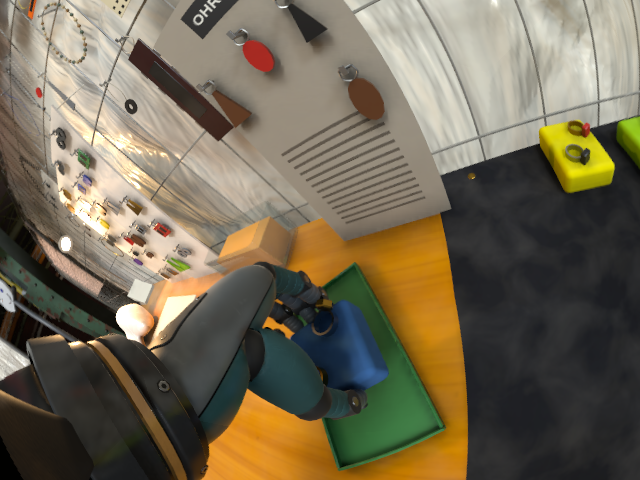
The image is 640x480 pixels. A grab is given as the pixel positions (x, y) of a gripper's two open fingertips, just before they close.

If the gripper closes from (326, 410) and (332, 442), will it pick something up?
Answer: No

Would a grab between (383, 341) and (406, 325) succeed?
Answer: Yes

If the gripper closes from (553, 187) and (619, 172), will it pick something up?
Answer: Yes

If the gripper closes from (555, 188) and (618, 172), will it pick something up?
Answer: Yes

